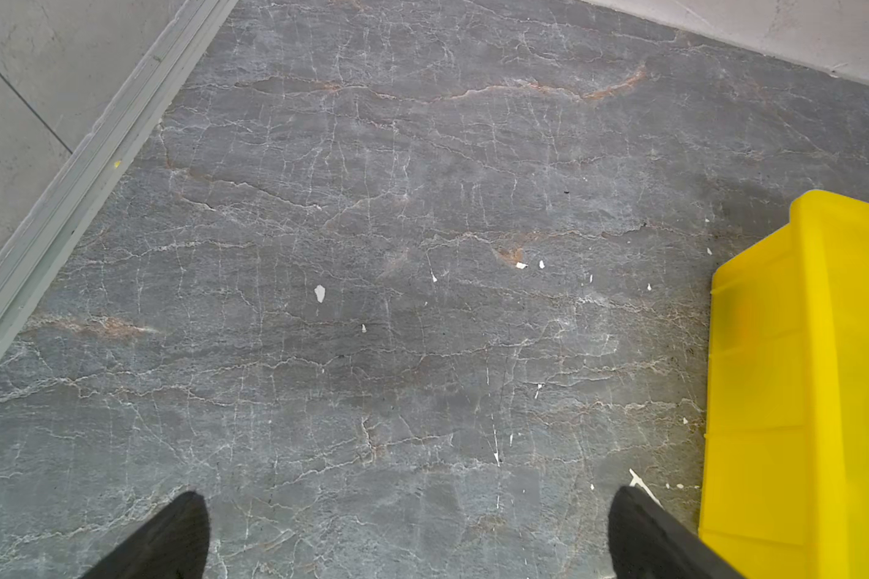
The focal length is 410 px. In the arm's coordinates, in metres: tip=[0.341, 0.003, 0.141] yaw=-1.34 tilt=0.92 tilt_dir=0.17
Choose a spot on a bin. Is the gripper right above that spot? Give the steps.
Bin: pixel (862, 564)
Where the gripper would land: (386, 515)
Error right in the image: about 0.254 m
Error up in the image: about -0.026 m
Image right, in the arm's axes = (cos(yaw), sin(yaw)) = (cos(-1.34), sin(-1.34)) = (0.229, -0.973)
Image up, in the arm's axes = (-sin(yaw), cos(yaw)) = (0.973, 0.229)
Move = error right * image right + error up * image up = 0.254 * (0.229, -0.973) + (-0.026) * (0.973, 0.229) = (0.033, -0.253) m
New position = tip + move = (0.341, 0.003) + (0.033, -0.253) = (0.374, -0.250) m
Distance to move = sqrt(0.033^2 + (-0.253)^2) = 0.255 m
Lined up (within 0.02 m)? 0.255 >= 0.02, so no
